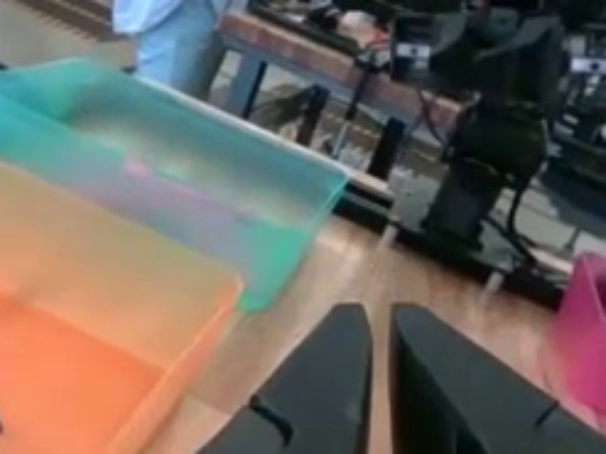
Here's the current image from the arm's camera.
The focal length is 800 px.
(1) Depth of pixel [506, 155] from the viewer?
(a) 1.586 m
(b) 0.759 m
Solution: (b) 0.759 m
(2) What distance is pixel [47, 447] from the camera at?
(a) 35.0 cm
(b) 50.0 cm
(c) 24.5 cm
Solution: (a) 35.0 cm
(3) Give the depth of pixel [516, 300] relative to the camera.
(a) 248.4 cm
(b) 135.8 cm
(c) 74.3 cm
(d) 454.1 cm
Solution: (c) 74.3 cm
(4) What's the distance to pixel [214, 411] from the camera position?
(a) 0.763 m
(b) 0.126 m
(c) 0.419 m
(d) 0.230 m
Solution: (c) 0.419 m
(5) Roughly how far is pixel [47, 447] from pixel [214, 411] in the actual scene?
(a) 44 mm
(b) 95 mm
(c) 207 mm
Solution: (b) 95 mm
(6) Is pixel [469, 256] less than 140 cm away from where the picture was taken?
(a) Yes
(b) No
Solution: (a) Yes
